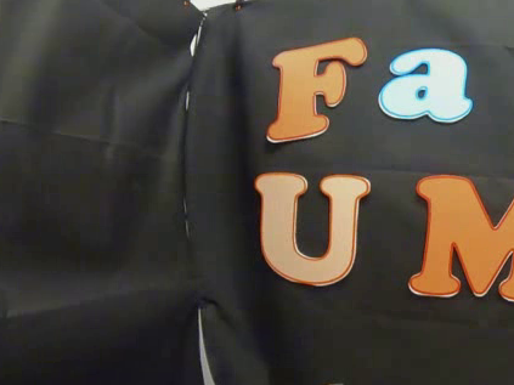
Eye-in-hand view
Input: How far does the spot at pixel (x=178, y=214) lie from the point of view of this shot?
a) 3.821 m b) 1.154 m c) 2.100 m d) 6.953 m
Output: b
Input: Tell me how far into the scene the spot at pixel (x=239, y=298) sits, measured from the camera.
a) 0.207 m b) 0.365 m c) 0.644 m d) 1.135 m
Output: d
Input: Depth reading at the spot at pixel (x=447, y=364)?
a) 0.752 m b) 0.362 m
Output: a
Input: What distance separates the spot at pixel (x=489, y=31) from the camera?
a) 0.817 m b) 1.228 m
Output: a
